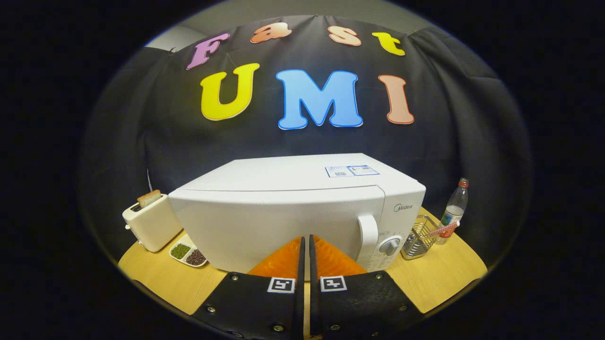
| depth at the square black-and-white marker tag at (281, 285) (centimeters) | 7 |
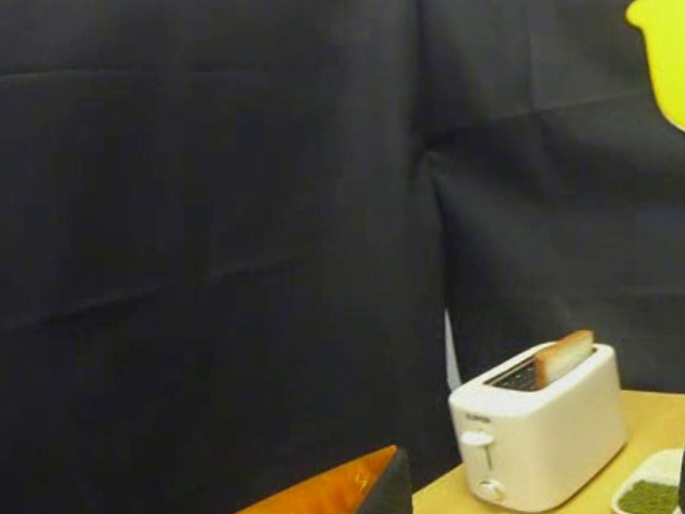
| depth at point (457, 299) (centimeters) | 103 |
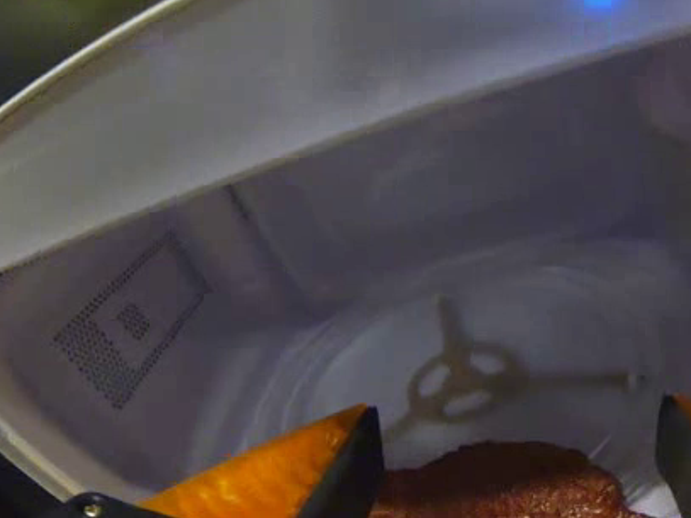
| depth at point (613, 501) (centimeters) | 15 |
